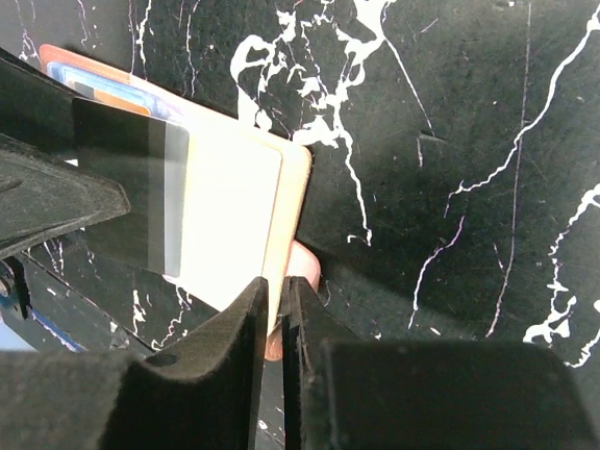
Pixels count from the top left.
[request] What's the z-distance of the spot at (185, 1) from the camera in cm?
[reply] As far as I can tell, the spot at (185, 1) is 16.2 centimeters from the camera.
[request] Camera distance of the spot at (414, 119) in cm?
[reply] As far as I can tell, the spot at (414, 119) is 13.5 centimeters from the camera.
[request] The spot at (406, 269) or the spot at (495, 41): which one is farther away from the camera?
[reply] Of the pair the spot at (406, 269) and the spot at (495, 41), the one farther out is the spot at (406, 269).
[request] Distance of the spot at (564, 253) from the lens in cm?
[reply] The distance between the camera and the spot at (564, 253) comes out to 12.7 centimeters.
